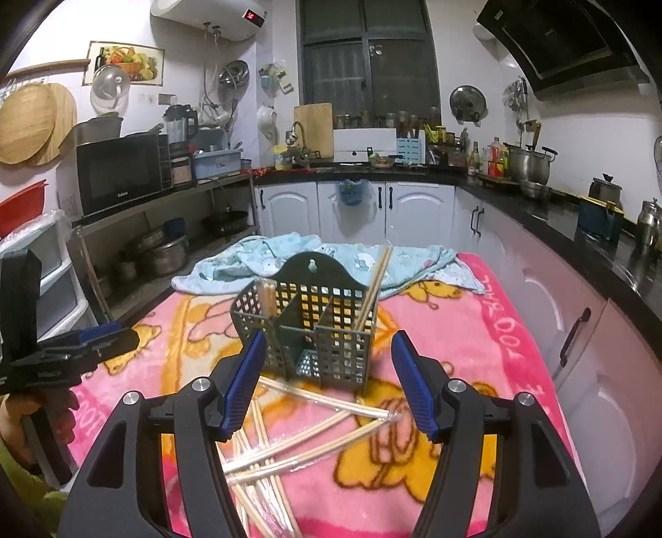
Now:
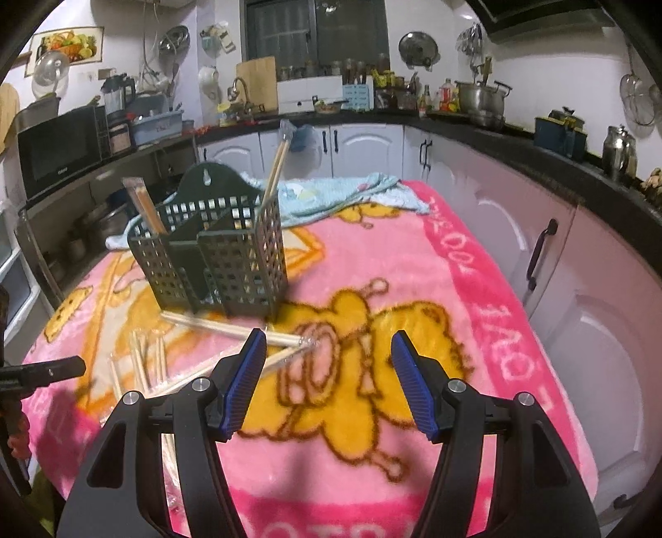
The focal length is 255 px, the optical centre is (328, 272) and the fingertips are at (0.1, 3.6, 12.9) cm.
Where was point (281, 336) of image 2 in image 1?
[372, 409]
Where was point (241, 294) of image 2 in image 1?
[339, 372]
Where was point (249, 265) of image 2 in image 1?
[353, 353]
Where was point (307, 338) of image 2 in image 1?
[393, 412]
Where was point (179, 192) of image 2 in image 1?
[278, 267]
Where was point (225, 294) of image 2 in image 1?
[324, 371]
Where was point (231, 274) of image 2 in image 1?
[335, 358]
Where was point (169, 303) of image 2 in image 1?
[263, 368]
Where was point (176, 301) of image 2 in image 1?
[269, 367]
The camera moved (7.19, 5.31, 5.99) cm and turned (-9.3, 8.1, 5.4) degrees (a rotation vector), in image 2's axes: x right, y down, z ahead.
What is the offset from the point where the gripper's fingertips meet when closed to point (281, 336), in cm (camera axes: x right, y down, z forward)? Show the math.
Match in image 1: (372, 409)
Lens distortion: too large to triangulate
Estimated depth ≈ 24.0 cm
Right of the camera ≈ -4.6 cm
Down from the camera ≈ 6.3 cm
Offset = (right, down, depth) - fingertips = (-4.6, 6.3, 24.0) - (0.1, 3.6, 12.9) = (-4.7, 2.7, 11.1) cm
Between the fingers? no
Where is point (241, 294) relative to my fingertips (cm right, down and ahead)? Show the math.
Match in image 1: (339, 372)
Lens distortion: too large to triangulate
Estimated depth ≈ 25.6 cm
Right of the camera ≈ -9.2 cm
Down from the camera ≈ 2.3 cm
Offset = (right, down, depth) - fingertips = (-9.2, 2.3, 25.6) - (0.1, 3.6, 12.9) = (-9.3, -1.3, 12.7) cm
Between the fingers? no
